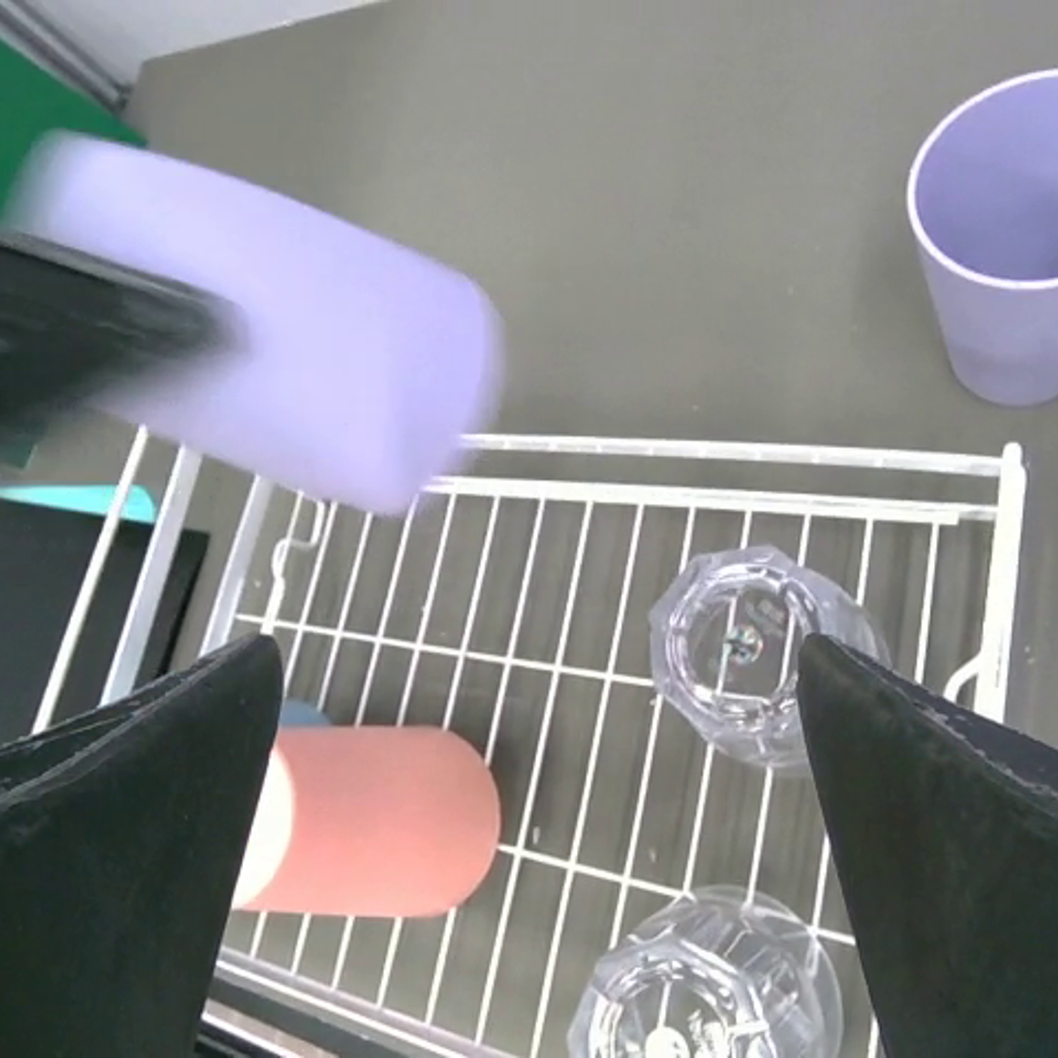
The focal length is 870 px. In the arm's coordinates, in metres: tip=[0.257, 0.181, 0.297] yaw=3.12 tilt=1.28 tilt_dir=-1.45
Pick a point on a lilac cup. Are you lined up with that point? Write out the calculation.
Lilac cup: at (1052, 186)
Where the gripper would land if it went straight down: (754, 767)
Error right in the picture: about 0.134 m
Error up in the picture: about 0.222 m
Picture right, in the arm's axes = (cos(yaw), sin(yaw)) = (cos(3.12), sin(3.12)) = (-1.000, 0.022)
Picture up, in the arm's axes = (-sin(yaw), cos(yaw)) = (-0.022, -1.000)
Move = error right * picture right + error up * picture up = 0.134 * (-1.000, 0.022) + 0.222 * (-0.022, -1.000) = (-0.139, -0.219) m
Goal = tip + move = (0.257, 0.181) + (-0.139, -0.219) = (0.118, -0.038) m
Distance to move = sqrt((-0.139)^2 + (-0.219)^2) = 0.259 m
Lined up (within 0.02 m)? 0.259 >= 0.02, so no
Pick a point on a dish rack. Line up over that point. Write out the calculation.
Dish rack: at (483, 616)
Where the gripper would land if it went straight down: (754, 767)
Error right in the picture: about -0.164 m
Error up in the picture: about 0.100 m
Picture right, in the arm's axes = (cos(yaw), sin(yaw)) = (cos(3.12), sin(3.12)) = (-1.000, 0.022)
Picture up, in the arm's axes = (-sin(yaw), cos(yaw)) = (-0.022, -1.000)
Move = error right * picture right + error up * picture up = -0.164 * (-1.000, 0.022) + 0.100 * (-0.022, -1.000) = (0.162, -0.104) m
Goal = tip + move = (0.257, 0.181) + (0.162, -0.104) = (0.419, 0.077) m
Distance to move = sqrt(0.162^2 + (-0.104)^2) = 0.193 m
Lined up before moving (within 0.02 m)? 0.193 >= 0.02, so no
